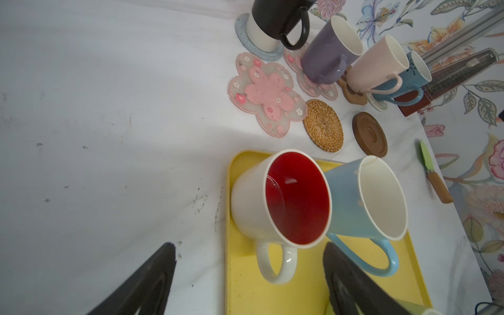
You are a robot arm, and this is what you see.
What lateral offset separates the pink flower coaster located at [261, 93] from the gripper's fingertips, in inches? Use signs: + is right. 1
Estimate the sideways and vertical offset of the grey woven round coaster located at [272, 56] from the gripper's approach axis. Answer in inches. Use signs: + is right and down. 2, -4
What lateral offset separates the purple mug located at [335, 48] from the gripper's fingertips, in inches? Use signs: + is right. 6
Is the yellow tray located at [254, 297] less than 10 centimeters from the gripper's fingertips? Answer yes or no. no
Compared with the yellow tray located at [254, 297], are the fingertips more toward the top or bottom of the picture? top
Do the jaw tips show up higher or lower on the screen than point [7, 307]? higher
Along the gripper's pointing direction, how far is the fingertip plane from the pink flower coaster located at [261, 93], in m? 0.25
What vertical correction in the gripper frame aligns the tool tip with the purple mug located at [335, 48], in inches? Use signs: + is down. -4
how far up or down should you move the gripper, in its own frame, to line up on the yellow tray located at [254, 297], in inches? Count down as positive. 5
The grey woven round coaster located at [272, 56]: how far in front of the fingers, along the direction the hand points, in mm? 325
